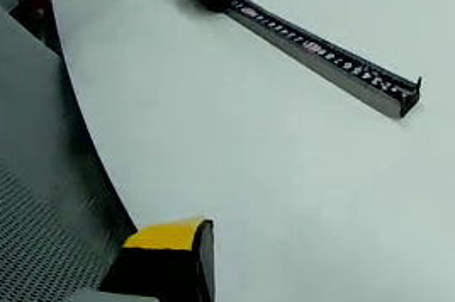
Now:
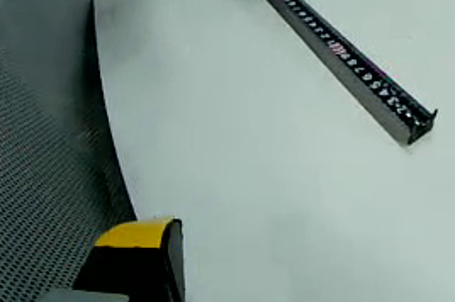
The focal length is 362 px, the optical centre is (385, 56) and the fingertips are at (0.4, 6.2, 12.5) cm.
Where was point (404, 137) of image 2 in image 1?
[395, 111]
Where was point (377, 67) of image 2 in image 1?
[354, 54]
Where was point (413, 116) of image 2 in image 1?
[399, 89]
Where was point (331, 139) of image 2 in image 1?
[325, 129]
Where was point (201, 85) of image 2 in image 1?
[187, 108]
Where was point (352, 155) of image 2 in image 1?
[348, 138]
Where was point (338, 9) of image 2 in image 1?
[304, 14]
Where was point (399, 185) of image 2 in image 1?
[396, 162]
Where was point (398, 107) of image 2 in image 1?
[383, 85]
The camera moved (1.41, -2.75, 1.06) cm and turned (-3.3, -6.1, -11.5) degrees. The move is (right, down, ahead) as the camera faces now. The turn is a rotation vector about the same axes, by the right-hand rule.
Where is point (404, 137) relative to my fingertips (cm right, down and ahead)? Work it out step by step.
Match in image 1: (395, 111)
Lens distortion: small
Without the rotation = (395, 111) rotated by (3.3, 6.1, 11.5) degrees = (424, 95)
Shift in y = 95 - 137 = -42 px
Pixels from centre = 95 - 56 = 39 px
Depth = (focal length · move down - pixels from centre · move ahead) / shift = (362 · (-2.75) - 39 · 1.06) / (-42) = (-995.5 - 41.34) / (-42) = -1036.84 / (-42) = 24.7 cm
Right of the camera = (x - centre x) · depth / focal length = (404 - 385) · 24.7 / 362 = 1.3 cm
Down from the camera = (y - centre y) · depth / focal length = (137 - 56) · 24.7 / 362 = 5.5 cm
From the fingertips = (right, down, depth) - fingertips = (1.3, 5.5, 24.7) - (0.4, 6.2, 12.5) = (0.9, -0.7, 12.2) cm
Between the fingers? no
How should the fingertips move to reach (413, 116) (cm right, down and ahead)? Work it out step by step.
Match in image 1: (399, 89)
Lens distortion: small
Without the rotation = (399, 89) rotated by (3.3, 6.1, 11.5) degrees = (433, 74)
Shift in y = 74 - 116 = -42 px
Pixels from centre = 74 - 56 = 18 px
Depth = (focal length · move down - pixels from centre · move ahead) / shift = (362 · (-2.75) - 18 · 1.06) / (-42) = (-995.5 - 19.08) / (-42) = -1014.58 / (-42) = 24.2 cm
Right of the camera = (x - centre x) · depth / focal length = (413 - 385) · 24.2 / 362 = 1.9 cm
Down from the camera = (y - centre y) · depth / focal length = (116 - 56) · 24.2 / 362 = 4.0 cm
From the fingertips = (right, down, depth) - fingertips = (1.9, 4.0, 24.2) - (0.4, 6.2, 12.5) = (1.5, -2.2, 11.7) cm
Between the fingers? no
